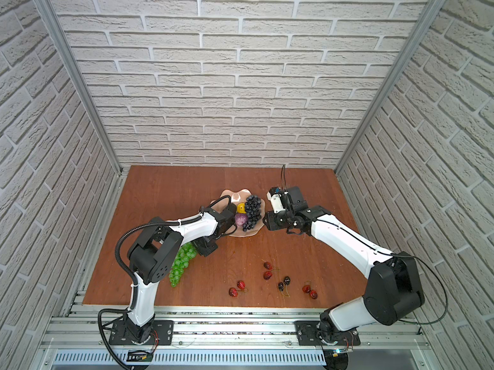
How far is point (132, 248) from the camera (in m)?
0.538
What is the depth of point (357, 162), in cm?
113.5
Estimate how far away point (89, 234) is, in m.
1.003
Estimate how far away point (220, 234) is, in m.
0.737
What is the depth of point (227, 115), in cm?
104.2
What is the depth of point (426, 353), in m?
0.737
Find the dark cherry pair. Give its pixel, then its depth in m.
(287, 280), 0.849 m
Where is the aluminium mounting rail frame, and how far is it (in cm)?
(203, 336), 76.1 cm
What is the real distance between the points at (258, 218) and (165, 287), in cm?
45.6
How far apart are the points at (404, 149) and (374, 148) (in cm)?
17.6
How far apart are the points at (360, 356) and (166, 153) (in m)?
1.130
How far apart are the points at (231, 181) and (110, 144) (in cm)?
63.1
